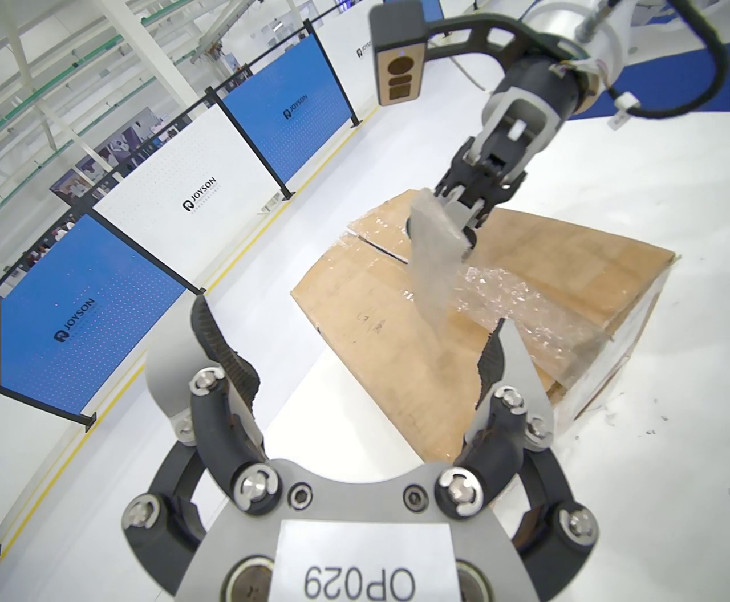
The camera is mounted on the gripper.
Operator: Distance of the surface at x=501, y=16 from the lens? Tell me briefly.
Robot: Relative to the camera, the surface at x=501, y=16 sits at a depth of 0.15 m.
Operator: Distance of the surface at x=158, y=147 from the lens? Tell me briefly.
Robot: Relative to the camera, the surface at x=158, y=147 sits at a depth of 2.12 m.
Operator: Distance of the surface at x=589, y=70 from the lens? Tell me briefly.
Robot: Relative to the camera, the surface at x=589, y=70 sits at a depth of 0.15 m.
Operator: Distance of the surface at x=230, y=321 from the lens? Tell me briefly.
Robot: Relative to the camera, the surface at x=230, y=321 sits at a depth of 2.01 m.
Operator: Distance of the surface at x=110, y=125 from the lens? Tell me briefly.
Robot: Relative to the camera, the surface at x=110, y=125 sits at a depth of 3.56 m.
